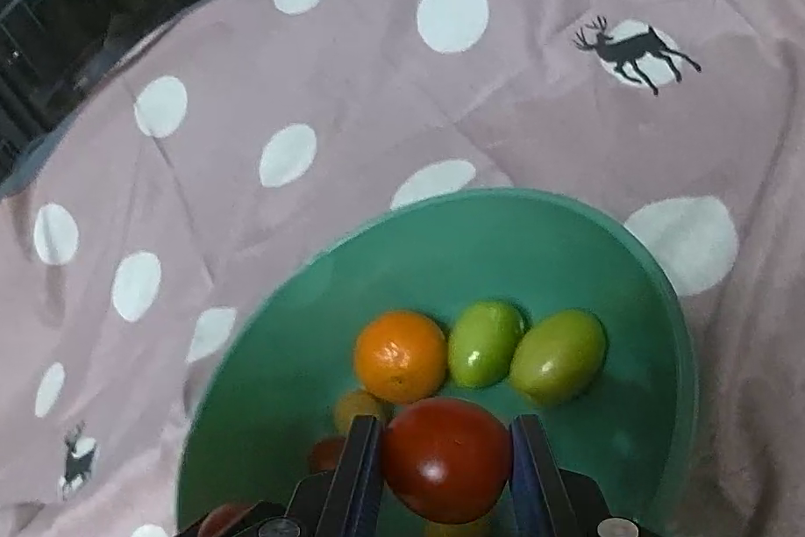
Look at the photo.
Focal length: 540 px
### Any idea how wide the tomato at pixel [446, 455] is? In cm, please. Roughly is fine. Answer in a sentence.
In reality, the tomato at pixel [446, 455] is 3 cm wide.

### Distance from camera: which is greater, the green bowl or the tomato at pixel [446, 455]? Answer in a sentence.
In this photo, of the green bowl and the tomato at pixel [446, 455], the more distant one is the green bowl.

